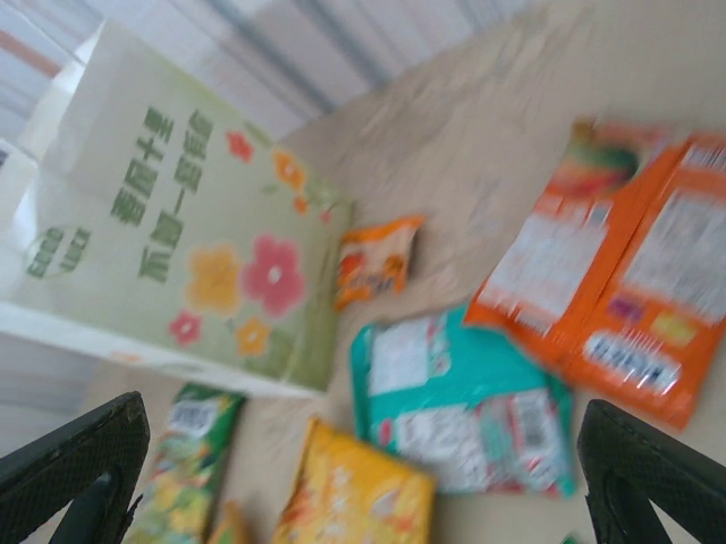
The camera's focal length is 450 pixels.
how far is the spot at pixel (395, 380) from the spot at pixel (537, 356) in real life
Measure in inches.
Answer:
4.1 in
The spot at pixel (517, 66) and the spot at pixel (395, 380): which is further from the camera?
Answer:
the spot at pixel (517, 66)
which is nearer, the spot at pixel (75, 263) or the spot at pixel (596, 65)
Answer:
the spot at pixel (75, 263)
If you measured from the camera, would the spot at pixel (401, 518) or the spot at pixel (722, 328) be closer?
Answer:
the spot at pixel (722, 328)
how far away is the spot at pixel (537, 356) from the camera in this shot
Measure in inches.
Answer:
10.6 in
